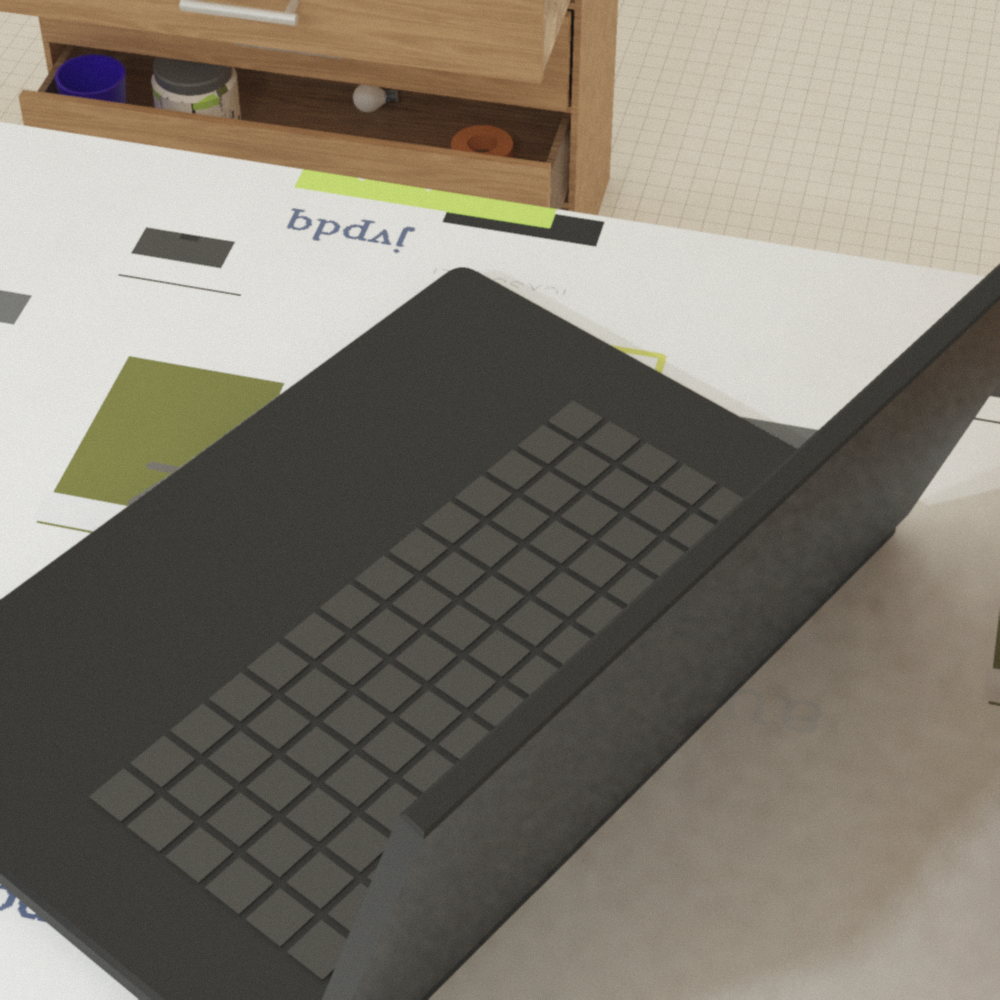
d(the laptop @ column 408, row 625, the spot at pixel column 598, row 603) (centimeters) ... 7.1
depth reading for the laptop @ column 408, row 625 (centimeters) ... 79.4
camera range to the spot at pixel column 598, row 603 (centimeters) ... 80.2
